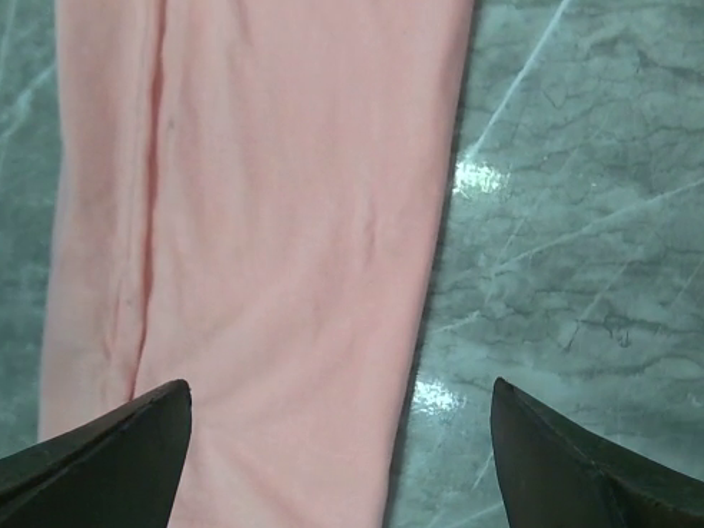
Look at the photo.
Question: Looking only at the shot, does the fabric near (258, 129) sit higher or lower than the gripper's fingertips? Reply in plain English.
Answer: The fabric near (258, 129) is higher in the shot.

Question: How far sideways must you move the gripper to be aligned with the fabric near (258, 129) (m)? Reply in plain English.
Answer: The horizontal offset in the image from the tool tip to the fabric near (258, 129) is 0.044 m left.

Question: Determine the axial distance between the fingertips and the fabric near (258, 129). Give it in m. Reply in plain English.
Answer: Ignoring sideways offset, the fabric near (258, 129) is ahead of the fingertips along the gripper's axis by 0.163 m.

